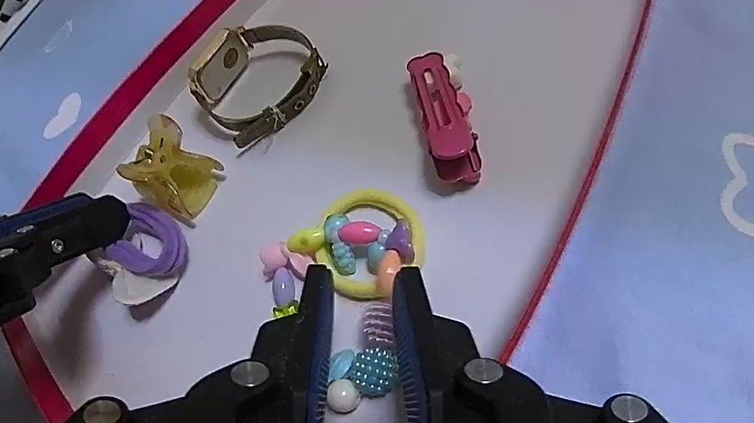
<question>Estimate how far from the lens the pink hair clip is. Give it in meters.</question>
<answer>approximately 0.163 m</answer>
<question>Estimate how far from the lens the red-rimmed white tray is. Give it in meters.</question>
<answer>approximately 0.156 m</answer>
<question>Estimate how far from the lens the gold watch is. Give it in meters.</question>
<answer>approximately 0.232 m</answer>
<question>The pink hair clip width? Give it in meters.</question>
<answer>approximately 0.018 m</answer>
